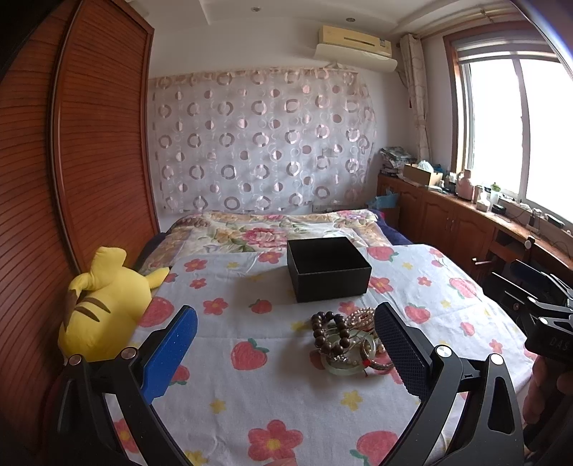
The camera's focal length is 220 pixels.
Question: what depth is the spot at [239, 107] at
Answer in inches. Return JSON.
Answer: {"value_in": 69.1}

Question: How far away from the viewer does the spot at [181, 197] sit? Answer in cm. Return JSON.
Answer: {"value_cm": 204.4}

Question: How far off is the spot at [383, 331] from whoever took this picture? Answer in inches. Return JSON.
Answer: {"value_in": 3.8}

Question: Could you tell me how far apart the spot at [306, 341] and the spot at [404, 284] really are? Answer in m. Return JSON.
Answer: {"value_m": 0.237}

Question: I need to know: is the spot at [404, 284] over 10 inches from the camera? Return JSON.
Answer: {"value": true}

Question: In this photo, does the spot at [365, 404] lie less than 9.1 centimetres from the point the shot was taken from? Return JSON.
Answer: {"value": false}

